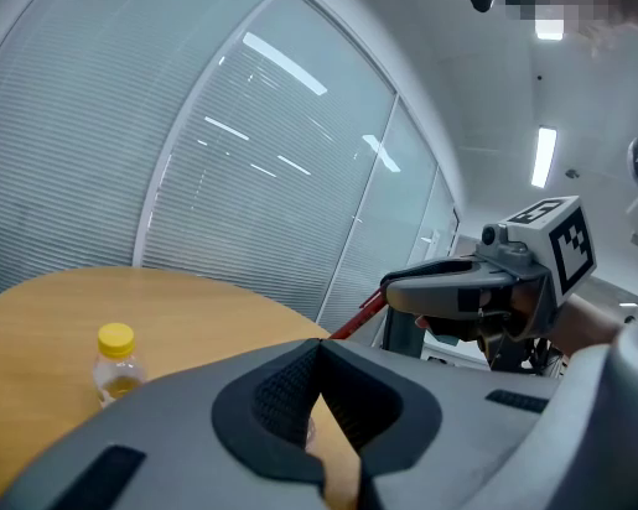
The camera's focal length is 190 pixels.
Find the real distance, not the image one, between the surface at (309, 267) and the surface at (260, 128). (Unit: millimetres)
820 millimetres

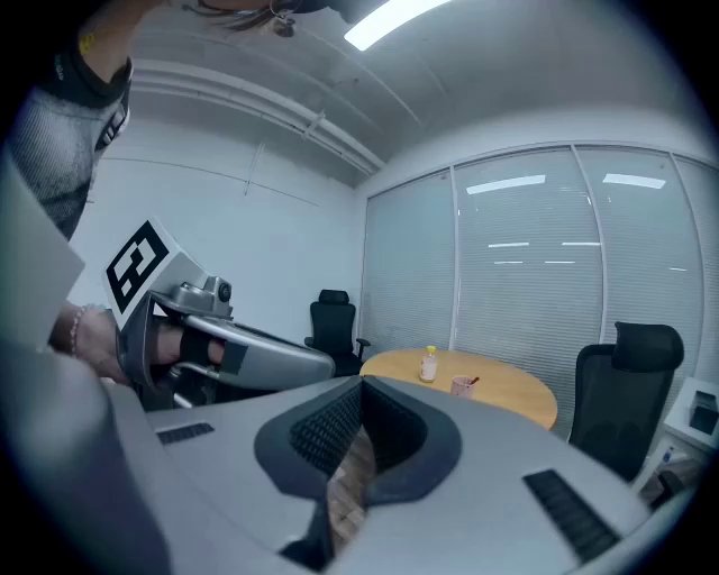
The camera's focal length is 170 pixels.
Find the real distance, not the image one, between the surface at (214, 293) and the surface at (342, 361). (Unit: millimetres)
1759 millimetres

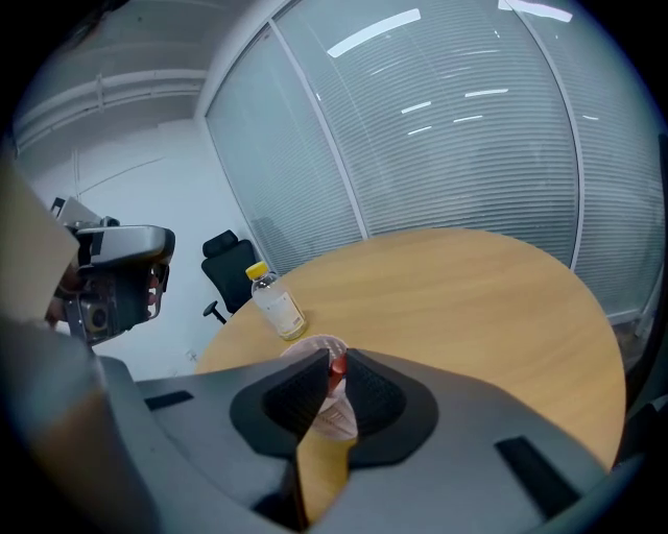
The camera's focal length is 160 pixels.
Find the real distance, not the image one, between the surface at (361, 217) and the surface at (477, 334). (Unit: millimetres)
751 millimetres

